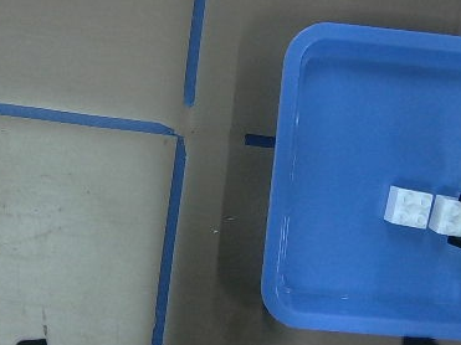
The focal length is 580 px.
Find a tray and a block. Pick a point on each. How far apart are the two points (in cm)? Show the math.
Tray: at (435, 113), depth ≈ 52.9 cm
Block: at (408, 209), depth ≈ 51.2 cm
Offset in the image plane ≈ 9.1 cm
Depth offset = 52.9 - 51.2 = 1.7 cm
Total distance = √(offset in the image plane² + depth offset²) = √(9.1² + 1.7²) = 9.3 cm
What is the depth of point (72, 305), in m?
0.53
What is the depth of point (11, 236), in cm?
52.1
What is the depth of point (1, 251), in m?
0.52
